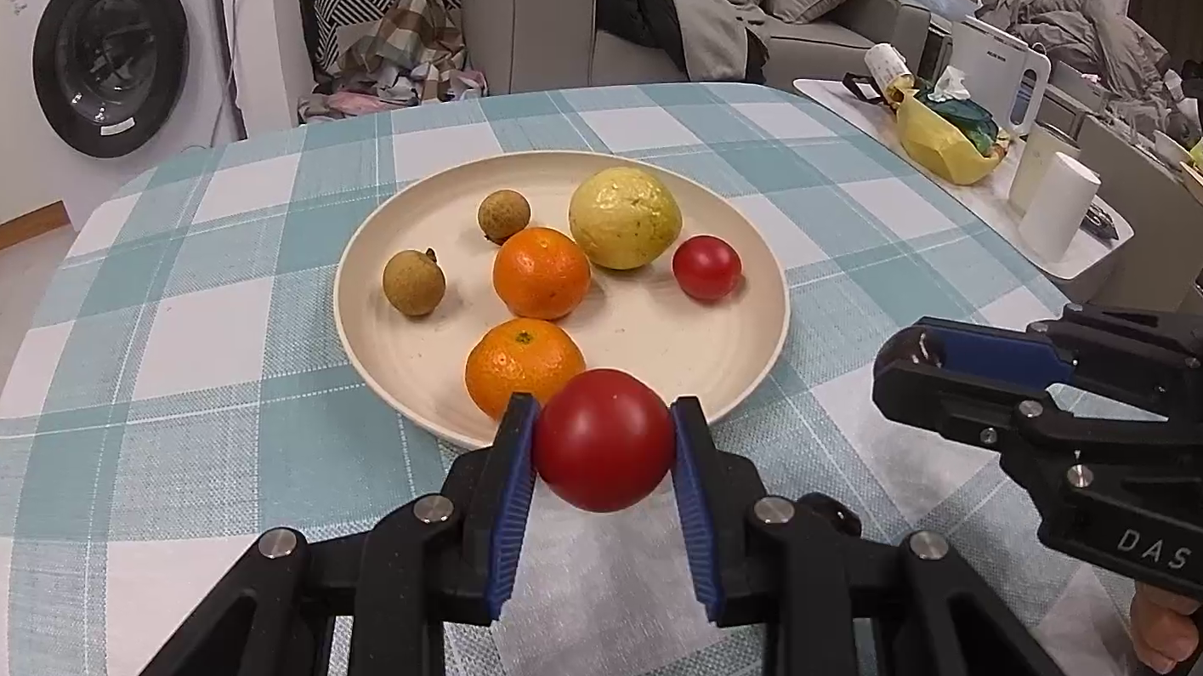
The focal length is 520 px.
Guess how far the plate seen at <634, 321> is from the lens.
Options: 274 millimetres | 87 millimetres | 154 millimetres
274 millimetres
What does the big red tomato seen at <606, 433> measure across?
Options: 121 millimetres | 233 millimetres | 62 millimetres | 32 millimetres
32 millimetres
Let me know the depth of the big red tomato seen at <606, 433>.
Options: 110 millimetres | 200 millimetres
110 millimetres
